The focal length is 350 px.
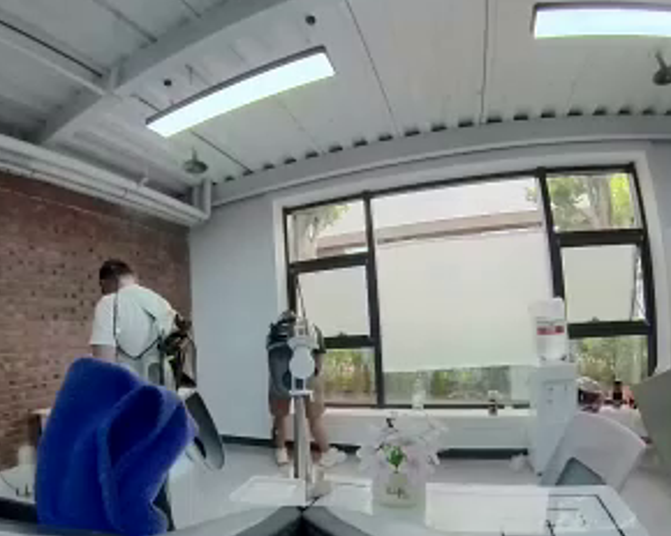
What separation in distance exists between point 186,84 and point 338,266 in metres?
2.151

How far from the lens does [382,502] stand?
0.643 meters

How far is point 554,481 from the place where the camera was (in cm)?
96.2

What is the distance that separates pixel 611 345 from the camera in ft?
8.955

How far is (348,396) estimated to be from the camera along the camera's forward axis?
3.372 m

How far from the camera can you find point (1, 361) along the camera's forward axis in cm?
178.0

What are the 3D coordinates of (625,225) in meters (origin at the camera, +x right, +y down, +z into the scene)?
(2.683, -0.509, 2.835)

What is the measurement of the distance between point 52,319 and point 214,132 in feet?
6.683

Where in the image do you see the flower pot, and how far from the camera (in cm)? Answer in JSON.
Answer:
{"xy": [392, 467], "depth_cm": 61.4}

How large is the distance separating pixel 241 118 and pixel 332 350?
230.1 cm

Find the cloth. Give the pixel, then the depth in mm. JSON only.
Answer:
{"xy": [105, 449], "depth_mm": 124}

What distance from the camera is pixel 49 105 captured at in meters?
2.019

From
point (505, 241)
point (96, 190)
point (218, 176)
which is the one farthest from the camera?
point (218, 176)

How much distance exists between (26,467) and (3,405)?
495 millimetres

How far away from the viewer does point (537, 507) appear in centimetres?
55.9

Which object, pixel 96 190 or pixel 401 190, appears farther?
pixel 401 190

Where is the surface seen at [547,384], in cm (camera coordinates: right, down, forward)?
(157.2, 79.3, 227.5)

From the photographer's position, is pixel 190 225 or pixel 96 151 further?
pixel 190 225

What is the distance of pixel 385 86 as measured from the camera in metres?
2.540
